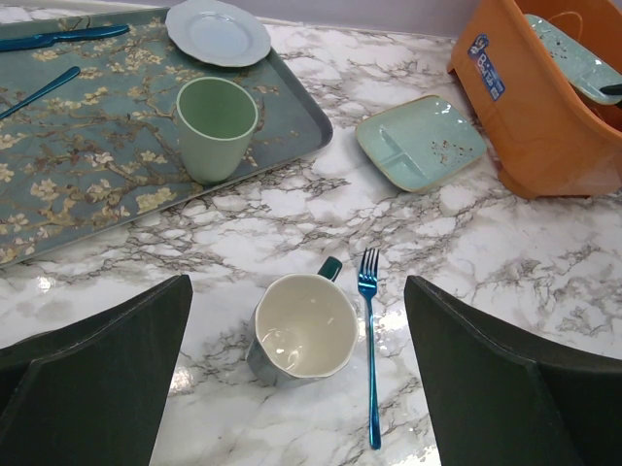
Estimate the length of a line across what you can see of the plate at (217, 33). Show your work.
True size ~ 14.9 cm
Edges: (166, 17), (269, 49)
Apparent size = sqrt((269 - 166)**2 + (49 - 17)**2) = 108 px
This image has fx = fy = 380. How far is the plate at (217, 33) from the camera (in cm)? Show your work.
Depth = focal length * true size / apparent size = 380 * 14.9 / 108 = 52.4 cm
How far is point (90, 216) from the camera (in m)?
0.392
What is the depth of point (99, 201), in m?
0.402
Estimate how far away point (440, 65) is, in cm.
72.6
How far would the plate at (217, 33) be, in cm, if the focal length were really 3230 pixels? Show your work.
Depth = focal length * true size / apparent size = 3230 * 14.9 / 108 = 445.6 cm
